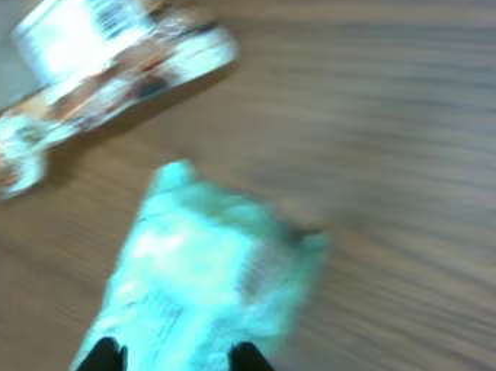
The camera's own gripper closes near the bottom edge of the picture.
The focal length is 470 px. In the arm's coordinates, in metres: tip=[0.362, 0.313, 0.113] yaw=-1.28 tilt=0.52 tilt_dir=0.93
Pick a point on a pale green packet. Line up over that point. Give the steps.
Pale green packet: pixel (218, 266)
Spot straight below the gripper: (271, 275)
Error right in the picture ≈ -0.023 m
Error up in the picture ≈ 0.002 m
Picture right, in the arm's axes = (cos(yaw), sin(yaw)) = (cos(-1.28), sin(-1.28)) = (0.287, -0.958)
Picture up, in the arm's axes = (-sin(yaw), cos(yaw)) = (0.958, 0.287)
Move = error right · picture right + error up · picture up = -0.023 · (0.287, -0.958) + 0.002 · (0.958, 0.287) = (-0.005, 0.023) m
Goal = tip + move = (0.362, 0.313) + (-0.005, 0.023) = (0.357, 0.336) m
Distance to move = √((-0.005)² + 0.023²) = 0.024 m
Lined up already (within 0.02 m)? 0.024 ≥ 0.02, so no
